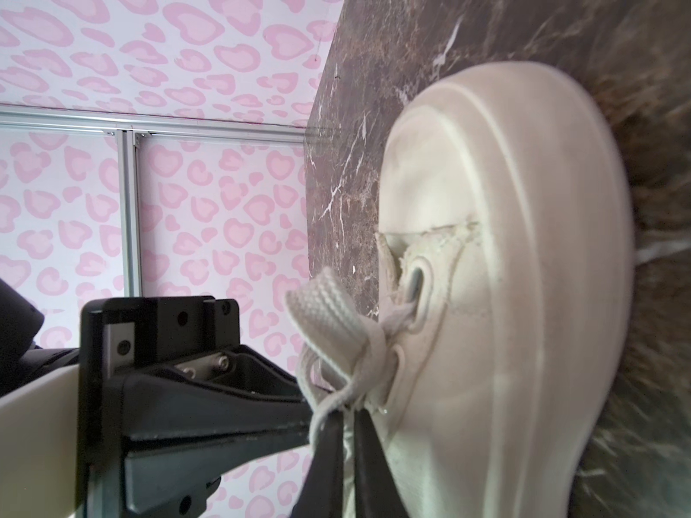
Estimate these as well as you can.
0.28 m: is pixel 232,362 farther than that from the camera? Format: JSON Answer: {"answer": false}
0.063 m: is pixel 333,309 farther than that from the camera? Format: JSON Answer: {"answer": true}
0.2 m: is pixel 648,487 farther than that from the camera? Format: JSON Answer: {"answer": false}
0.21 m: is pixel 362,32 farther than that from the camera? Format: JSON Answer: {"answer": true}
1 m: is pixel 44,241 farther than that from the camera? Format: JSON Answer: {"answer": false}
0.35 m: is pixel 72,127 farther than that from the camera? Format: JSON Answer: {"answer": true}
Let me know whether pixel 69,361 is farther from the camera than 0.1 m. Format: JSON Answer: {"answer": true}
